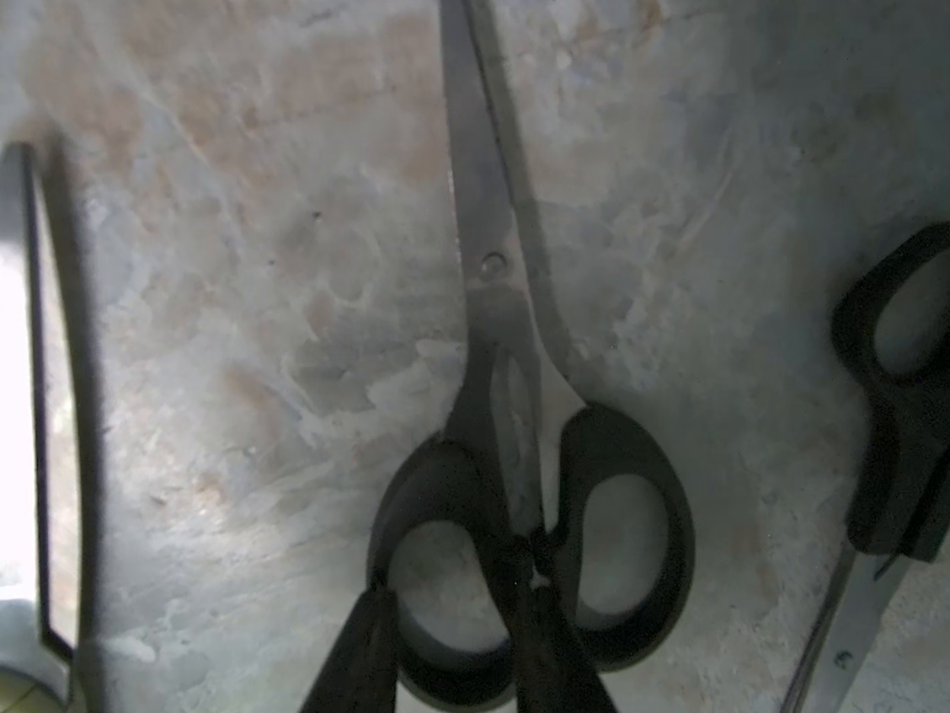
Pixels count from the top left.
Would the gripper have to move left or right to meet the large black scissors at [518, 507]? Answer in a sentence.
From the hand's current position, the large black scissors at [518, 507] is to the right.
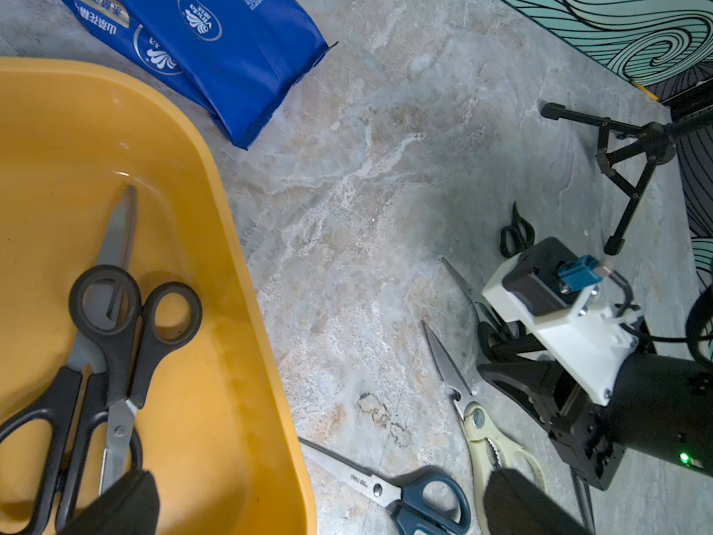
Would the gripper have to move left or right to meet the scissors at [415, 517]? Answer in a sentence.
From the hand's current position, the scissors at [415, 517] is to the right.
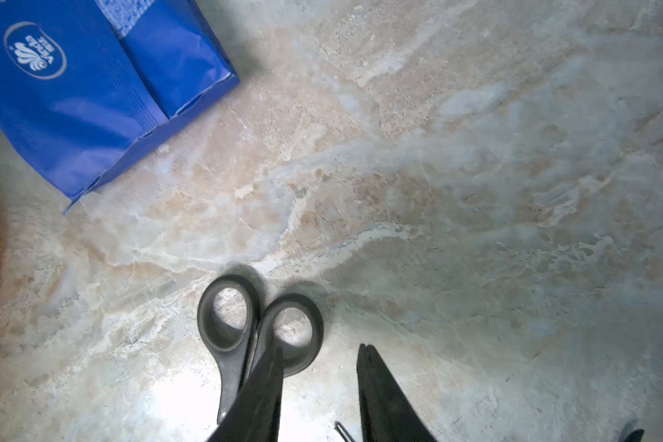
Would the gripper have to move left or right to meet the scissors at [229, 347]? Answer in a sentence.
From the hand's current position, the scissors at [229, 347] is to the left.
